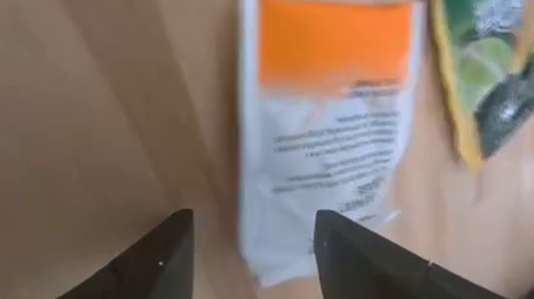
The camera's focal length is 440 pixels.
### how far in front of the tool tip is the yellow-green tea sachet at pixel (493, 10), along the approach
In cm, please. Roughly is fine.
7 centimeters

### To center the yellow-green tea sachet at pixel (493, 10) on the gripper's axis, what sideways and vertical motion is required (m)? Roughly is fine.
Right: 0.09 meters and up: 0.05 meters

